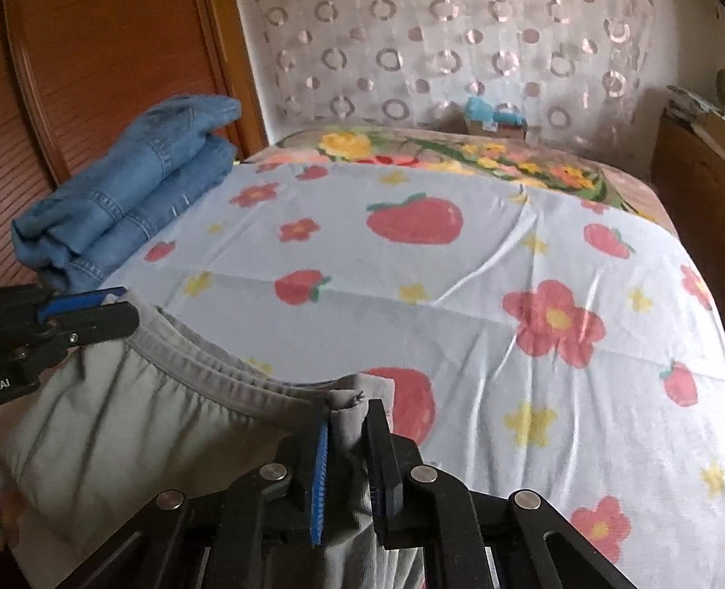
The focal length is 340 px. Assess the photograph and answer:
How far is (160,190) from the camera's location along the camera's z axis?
0.979ft

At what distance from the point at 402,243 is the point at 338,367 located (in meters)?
0.112

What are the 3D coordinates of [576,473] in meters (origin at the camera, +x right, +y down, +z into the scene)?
(0.098, 0.078, 0.115)

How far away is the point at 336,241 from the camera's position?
253 millimetres

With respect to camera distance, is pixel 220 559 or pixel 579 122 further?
pixel 579 122

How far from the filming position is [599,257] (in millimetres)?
217

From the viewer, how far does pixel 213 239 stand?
0.281m

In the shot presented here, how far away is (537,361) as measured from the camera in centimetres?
16.1

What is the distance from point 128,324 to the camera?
5.79 inches

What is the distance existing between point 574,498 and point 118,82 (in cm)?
114.8

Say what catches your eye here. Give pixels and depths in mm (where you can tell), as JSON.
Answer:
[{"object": "pants", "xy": [135, 428], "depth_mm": 133}, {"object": "wooden headboard", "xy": [107, 65]}]

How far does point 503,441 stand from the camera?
5.23 inches

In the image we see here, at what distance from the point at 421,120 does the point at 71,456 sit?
2.052 m

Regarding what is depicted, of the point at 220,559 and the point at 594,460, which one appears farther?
the point at 594,460

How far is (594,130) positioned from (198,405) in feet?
6.819

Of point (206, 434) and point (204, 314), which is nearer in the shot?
point (206, 434)

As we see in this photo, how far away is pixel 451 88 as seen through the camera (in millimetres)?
1583

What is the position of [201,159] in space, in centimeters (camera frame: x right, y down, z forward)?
(-18.3, -15.9, 33.9)
